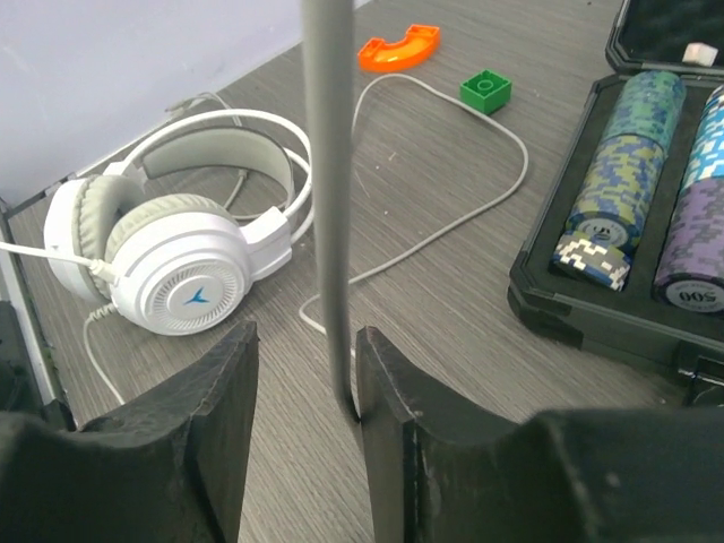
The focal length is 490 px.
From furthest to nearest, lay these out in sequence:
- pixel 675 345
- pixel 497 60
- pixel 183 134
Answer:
pixel 497 60 > pixel 183 134 > pixel 675 345

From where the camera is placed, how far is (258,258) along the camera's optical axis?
0.348 metres

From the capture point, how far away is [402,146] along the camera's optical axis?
1.475ft

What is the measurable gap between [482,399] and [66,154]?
1.835ft

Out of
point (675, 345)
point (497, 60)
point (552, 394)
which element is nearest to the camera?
point (675, 345)

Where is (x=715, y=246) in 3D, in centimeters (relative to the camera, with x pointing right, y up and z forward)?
(17.7, 1.3, 26.2)

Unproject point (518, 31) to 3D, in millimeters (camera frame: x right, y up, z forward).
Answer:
(162, 250, 527)

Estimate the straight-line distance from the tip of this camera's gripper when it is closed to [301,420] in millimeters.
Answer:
182

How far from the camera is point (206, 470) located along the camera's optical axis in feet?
0.246

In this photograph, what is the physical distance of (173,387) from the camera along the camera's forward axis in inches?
3.59

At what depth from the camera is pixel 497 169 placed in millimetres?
414

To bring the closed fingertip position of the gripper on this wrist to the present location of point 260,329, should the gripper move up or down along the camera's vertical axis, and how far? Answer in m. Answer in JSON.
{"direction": "down", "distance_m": 0.023}

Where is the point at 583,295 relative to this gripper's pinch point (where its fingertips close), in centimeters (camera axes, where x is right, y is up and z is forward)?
(13.6, 0.7, 12.8)

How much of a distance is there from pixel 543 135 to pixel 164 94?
0.455 meters

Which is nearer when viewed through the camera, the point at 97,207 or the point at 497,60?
the point at 97,207

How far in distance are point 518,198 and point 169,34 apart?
455 mm

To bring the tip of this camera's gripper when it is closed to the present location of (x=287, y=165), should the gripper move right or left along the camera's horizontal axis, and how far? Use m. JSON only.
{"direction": "left", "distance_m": 0.043}

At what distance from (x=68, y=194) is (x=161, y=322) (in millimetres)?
114

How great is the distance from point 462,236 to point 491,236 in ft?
0.069

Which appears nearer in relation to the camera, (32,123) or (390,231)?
(390,231)

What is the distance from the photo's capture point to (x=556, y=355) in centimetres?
31.3

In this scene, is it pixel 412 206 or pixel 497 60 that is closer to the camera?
pixel 412 206

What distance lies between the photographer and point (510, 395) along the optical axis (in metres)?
0.302

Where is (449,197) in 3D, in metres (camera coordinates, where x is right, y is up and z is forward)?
(0.070, 0.060, 0.404)

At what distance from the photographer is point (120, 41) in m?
0.538

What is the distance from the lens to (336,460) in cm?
29.4

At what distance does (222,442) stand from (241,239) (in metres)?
0.251
